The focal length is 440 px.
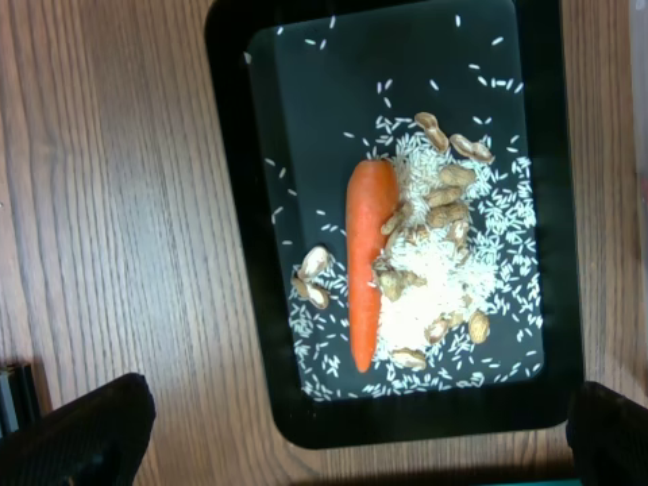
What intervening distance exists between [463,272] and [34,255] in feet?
0.96

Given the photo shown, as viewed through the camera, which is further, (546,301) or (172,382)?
(172,382)

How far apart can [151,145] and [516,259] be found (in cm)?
24.8

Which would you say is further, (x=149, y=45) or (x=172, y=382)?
(x=172, y=382)

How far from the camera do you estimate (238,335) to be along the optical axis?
30.9 centimetres

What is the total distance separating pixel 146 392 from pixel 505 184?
0.24 metres

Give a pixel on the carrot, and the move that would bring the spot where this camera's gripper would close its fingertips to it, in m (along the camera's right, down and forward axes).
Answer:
[369, 257], offset (0.020, -0.026, 0.165)

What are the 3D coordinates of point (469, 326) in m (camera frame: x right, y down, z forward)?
(0.096, 0.055, 0.281)

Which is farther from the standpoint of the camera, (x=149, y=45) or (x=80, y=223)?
(x=80, y=223)

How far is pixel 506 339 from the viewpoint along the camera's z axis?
280mm

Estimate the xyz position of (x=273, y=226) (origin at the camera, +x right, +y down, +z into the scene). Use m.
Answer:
(-0.032, -0.011, 0.291)

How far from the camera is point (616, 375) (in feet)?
0.91

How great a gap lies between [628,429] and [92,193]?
1.054 feet

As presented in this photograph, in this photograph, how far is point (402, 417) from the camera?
0.955ft

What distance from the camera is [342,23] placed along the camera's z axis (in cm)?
26.6

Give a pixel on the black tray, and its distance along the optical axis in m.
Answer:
(304, 135), 0.279 m

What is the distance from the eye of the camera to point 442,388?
292mm

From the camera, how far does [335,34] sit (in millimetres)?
268

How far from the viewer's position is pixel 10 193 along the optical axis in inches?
12.44
